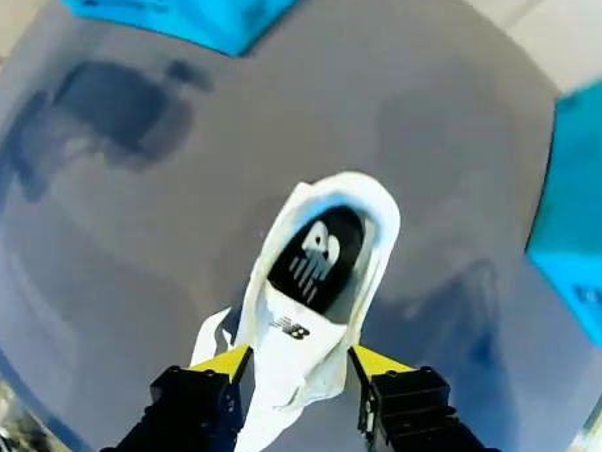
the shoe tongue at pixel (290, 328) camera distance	5.9 inches
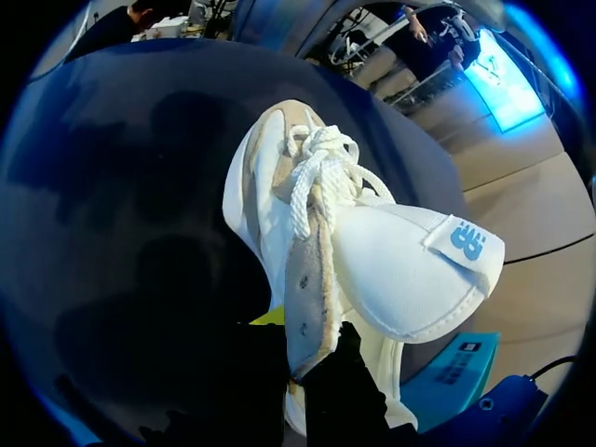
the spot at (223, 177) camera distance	7.3 inches
